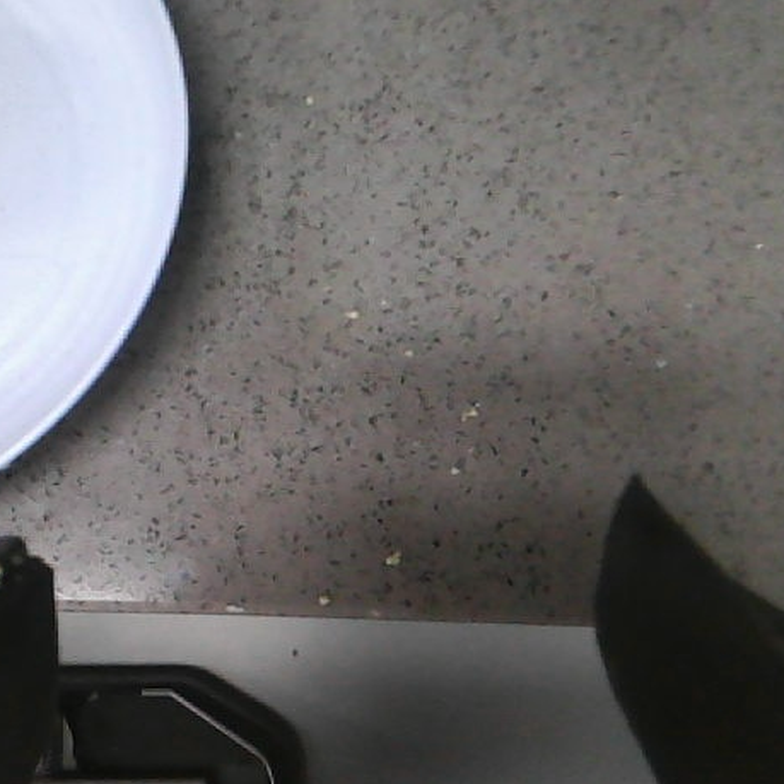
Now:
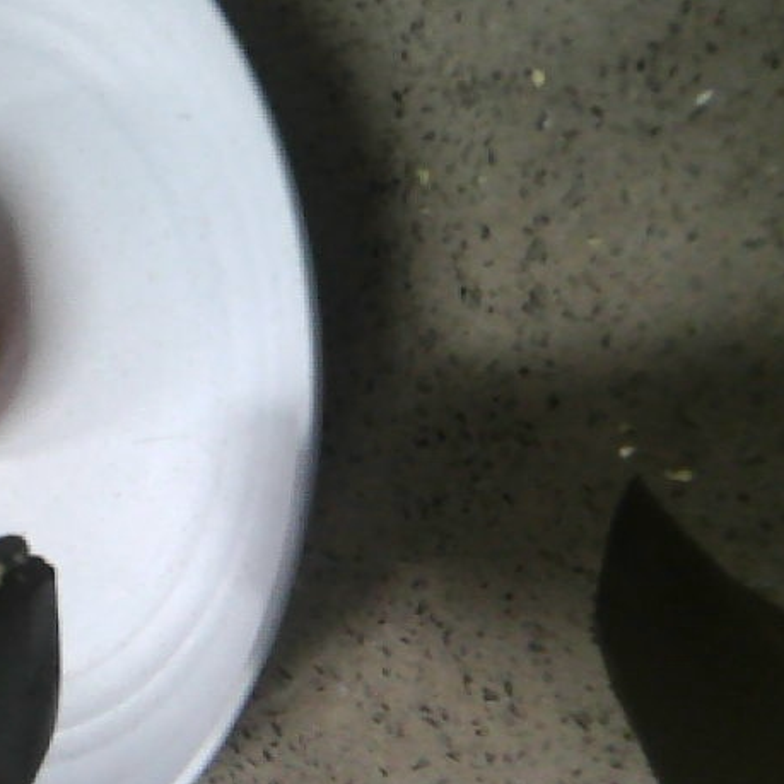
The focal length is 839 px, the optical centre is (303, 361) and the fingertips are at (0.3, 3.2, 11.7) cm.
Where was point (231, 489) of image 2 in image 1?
[77, 291]
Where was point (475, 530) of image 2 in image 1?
[234, 340]
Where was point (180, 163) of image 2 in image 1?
[84, 87]
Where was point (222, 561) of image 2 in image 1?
[60, 336]
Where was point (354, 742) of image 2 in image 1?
[121, 477]
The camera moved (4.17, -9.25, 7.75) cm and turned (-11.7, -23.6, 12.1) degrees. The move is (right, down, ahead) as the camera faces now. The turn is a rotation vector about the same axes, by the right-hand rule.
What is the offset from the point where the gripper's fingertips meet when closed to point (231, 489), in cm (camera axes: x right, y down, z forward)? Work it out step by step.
Same point in image 1: (77, 291)
Lens distortion: small
With the camera's turn undone = (77, 291) rotated by (11.7, 23.6, -12.1) degrees = (397, 130)
Disparity in y = 130 - 489 = -359 px
Pixels from centre = 130 - 361 = -231 px
Depth = (focal length · move down - pixels from centre · move ahead) / disparity = (839 · (-9.25) - (-231) · 7.75) / (-359) = (-7760.75 - (-1790.25)) / (-359) = -5970.5 / (-359) = 16.6 cm
Right of the camera = (x - centre x) · depth / focal length = (231 - 303) · 16.6 / 839 = -1.4 cm
Down from the camera = (y - centre y) · depth / focal length = (489 - 361) · 16.6 / 839 = 2.5 cm
From the fingertips = (right, down, depth) - fingertips = (-1.4, 2.5, 16.6) - (0.3, 3.2, 11.7) = (-1.7, -0.7, 4.9) cm
Would closing now pinch that exact spot? no
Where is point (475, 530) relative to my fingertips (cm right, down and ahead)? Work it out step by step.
Same point in image 1: (234, 340)
Lens distortion: small
With the camera's turn undone = (234, 340) rotated by (11.7, 23.6, -12.1) degrees = (569, 136)
Disparity in y = 136 - 530 = -394 px
Pixels from centre = 136 - 361 = -225 px
Depth = (focal length · move down - pixels from centre · move ahead) / disparity = (839 · (-9.25) - (-225) · 7.75) / (-394) = (-7760.75 - (-1743.75)) / (-394) = -6017 / (-394) = 15.3 cm
Right of the camera = (x - centre x) · depth / focal length = (475 - 303) · 15.3 / 839 = 3.1 cm
Down from the camera = (y - centre y) · depth / focal length = (530 - 361) · 15.3 / 839 = 3.1 cm
From the fingertips = (right, down, depth) - fingertips = (3.1, 3.1, 15.3) - (0.3, 3.2, 11.7) = (2.8, -0.1, 3.6) cm
Would closing now pinch that exact spot? no
